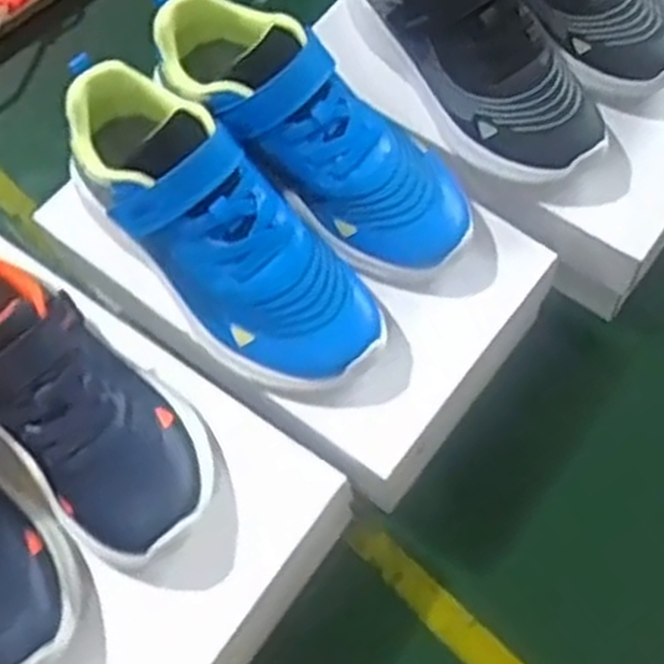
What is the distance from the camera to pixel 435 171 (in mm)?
579

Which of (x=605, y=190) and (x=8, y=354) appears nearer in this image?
(x=8, y=354)

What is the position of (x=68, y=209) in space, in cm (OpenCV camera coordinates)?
(-17.0, -8.1, 62.9)

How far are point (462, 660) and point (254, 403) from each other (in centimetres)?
21.2

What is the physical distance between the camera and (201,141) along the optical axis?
52.8 centimetres

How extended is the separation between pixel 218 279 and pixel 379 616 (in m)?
0.245

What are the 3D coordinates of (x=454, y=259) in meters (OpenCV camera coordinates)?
(0.077, -0.045, 0.579)

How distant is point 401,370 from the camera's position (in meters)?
0.574

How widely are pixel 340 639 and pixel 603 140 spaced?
14.22 inches

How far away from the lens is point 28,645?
0.488 m

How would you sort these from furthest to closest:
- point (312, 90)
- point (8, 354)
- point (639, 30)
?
point (639, 30) > point (312, 90) > point (8, 354)

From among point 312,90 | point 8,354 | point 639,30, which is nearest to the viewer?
point 8,354

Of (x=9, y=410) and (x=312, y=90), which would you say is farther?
(x=312, y=90)

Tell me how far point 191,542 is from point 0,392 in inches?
4.95

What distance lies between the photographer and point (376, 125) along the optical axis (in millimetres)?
584

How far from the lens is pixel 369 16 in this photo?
2.157 ft

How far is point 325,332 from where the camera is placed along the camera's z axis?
0.549m

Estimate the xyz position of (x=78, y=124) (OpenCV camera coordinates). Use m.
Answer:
(-0.147, -0.122, 0.562)

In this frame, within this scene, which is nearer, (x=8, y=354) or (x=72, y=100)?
(x=8, y=354)

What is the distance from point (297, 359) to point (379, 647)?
7.95 inches

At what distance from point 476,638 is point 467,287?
0.226m

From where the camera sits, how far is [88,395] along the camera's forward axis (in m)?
0.508

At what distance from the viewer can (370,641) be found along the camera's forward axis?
2.020 ft
